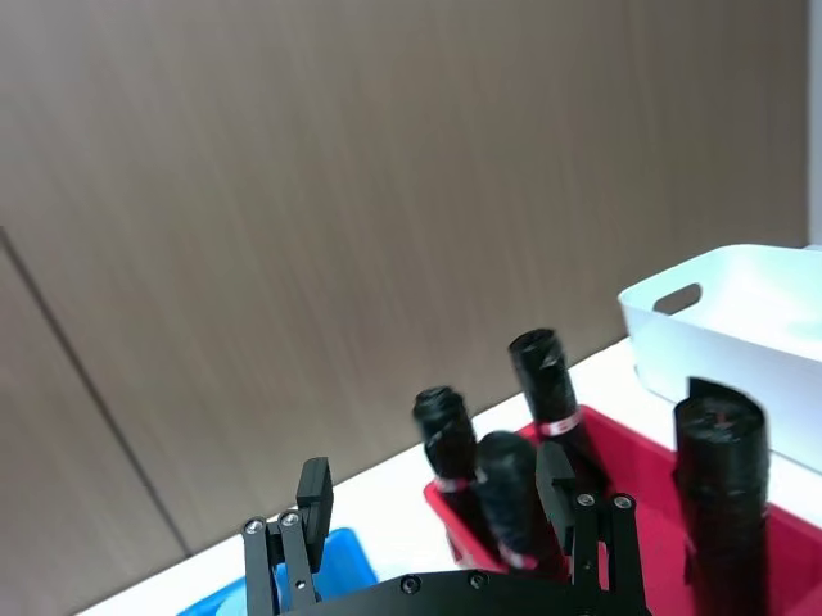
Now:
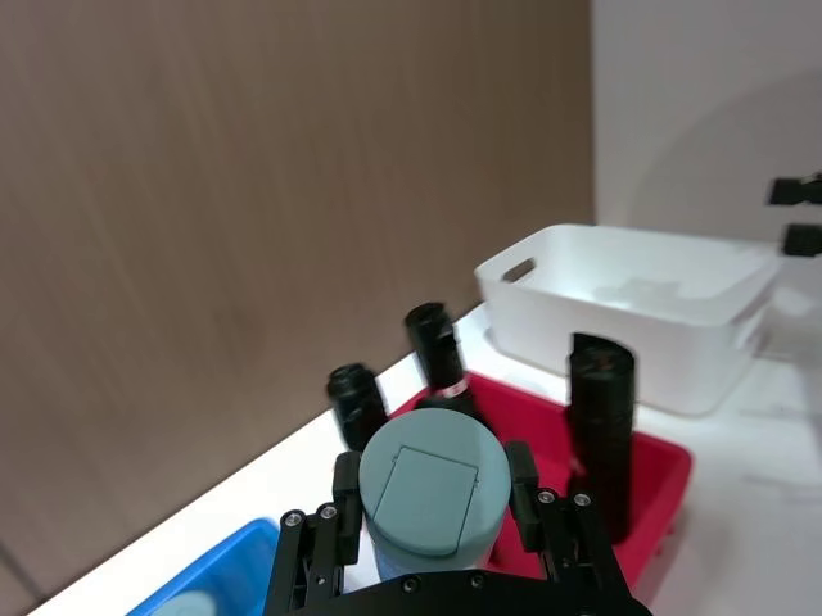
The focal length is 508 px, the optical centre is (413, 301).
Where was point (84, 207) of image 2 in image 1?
[233, 227]
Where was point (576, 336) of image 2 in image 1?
[692, 382]
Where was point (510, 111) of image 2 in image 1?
[681, 115]
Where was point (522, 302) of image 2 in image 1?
[672, 335]
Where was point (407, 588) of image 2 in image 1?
on the gripper
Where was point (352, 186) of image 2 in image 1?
[484, 205]
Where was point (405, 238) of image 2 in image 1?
[543, 258]
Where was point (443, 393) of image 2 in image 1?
[549, 429]
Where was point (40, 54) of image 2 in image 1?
[206, 102]
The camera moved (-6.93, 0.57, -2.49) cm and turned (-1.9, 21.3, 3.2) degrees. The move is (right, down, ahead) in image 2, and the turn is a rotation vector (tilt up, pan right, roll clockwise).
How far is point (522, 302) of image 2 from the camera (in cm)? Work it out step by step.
In image 1: (672, 335)
Lens distortion: small
With the camera's turn undone = (672, 335) rotated by (1.9, -21.3, -3.2) degrees = (465, 307)
Disparity in x = 465 − 522 = -57 px
Pixels from centre = 465 − 413 = 52 px
Depth = (focal length × move right − pixels from centre × move ahead) / disparity = (508 × (-6.93) − 52 × (-2.49)) / (-57) = (-3520.44 − (-129.48)) / (-57) = -3390.96 / (-57) = 59.5 cm
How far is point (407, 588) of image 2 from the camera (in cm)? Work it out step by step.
In image 1: it moves with the camera, so can't triangulate
Depth ≈ 12.9 cm
